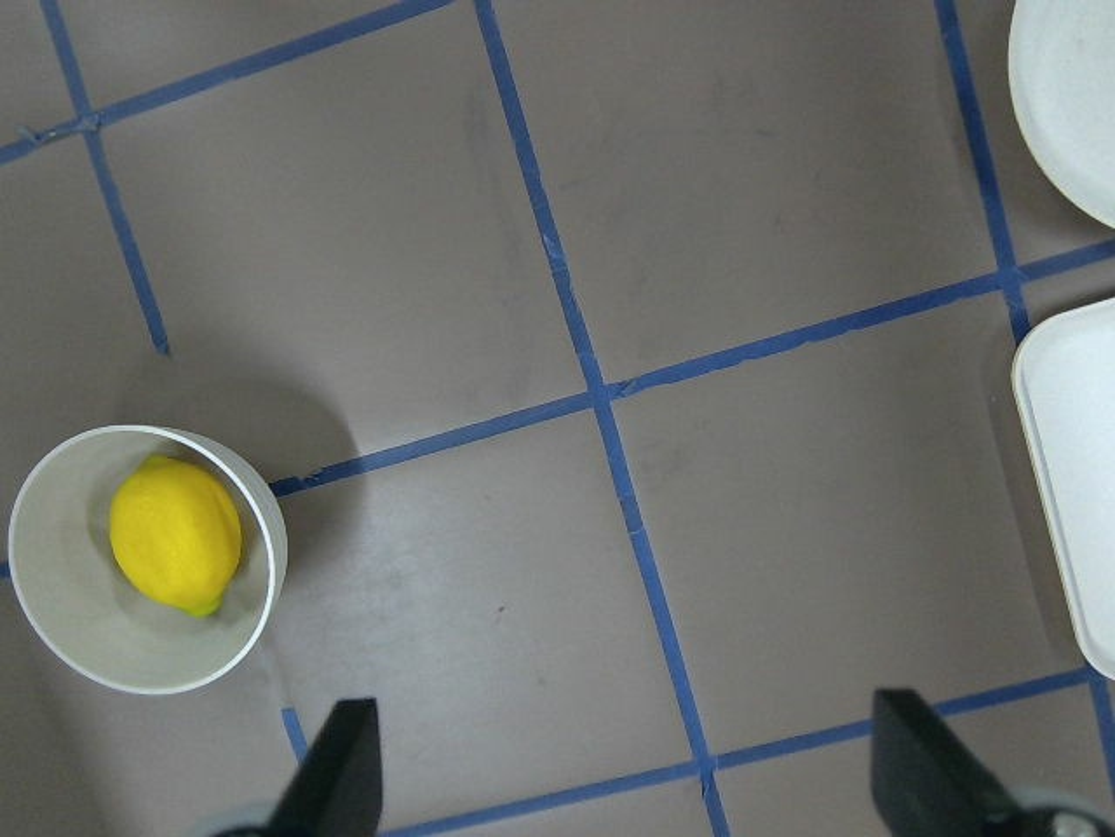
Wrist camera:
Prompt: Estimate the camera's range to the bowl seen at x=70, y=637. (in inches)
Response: 17.8 inches.

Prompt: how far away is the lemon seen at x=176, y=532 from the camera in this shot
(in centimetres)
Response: 44.0 centimetres.

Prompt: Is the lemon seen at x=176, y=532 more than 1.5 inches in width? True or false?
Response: True.

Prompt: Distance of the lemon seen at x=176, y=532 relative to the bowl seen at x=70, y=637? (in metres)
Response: 0.090 metres.

